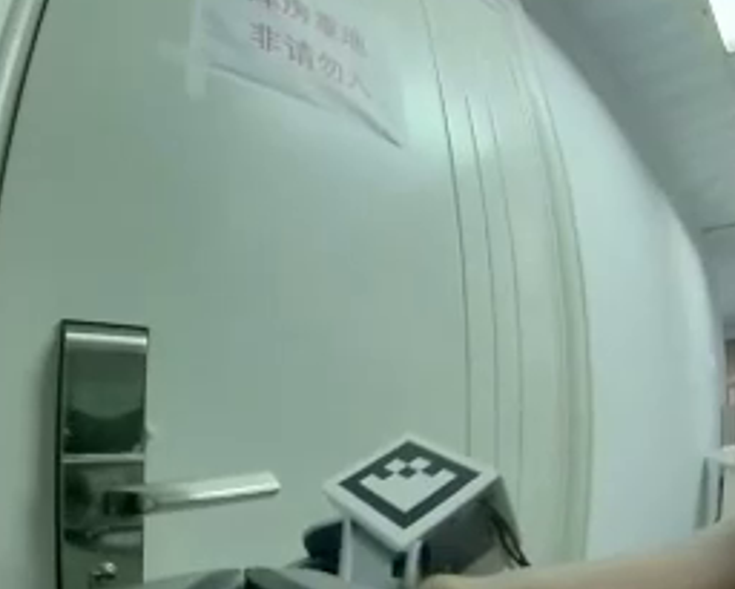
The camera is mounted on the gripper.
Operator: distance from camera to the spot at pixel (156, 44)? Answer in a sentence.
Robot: It's about 14.9 inches away.
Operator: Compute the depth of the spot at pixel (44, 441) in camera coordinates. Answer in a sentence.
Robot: The depth is 9.5 inches.
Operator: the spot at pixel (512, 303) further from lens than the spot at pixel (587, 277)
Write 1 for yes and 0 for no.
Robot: 0
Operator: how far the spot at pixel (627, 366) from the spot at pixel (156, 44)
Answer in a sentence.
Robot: The distance is about 49.0 inches.
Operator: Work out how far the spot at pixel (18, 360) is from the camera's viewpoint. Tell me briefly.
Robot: About 9.5 inches from the camera.
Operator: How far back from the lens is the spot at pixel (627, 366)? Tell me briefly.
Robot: Somewhere near 44.6 inches.
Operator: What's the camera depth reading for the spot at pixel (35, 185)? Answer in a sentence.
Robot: I'd estimate 10.8 inches.
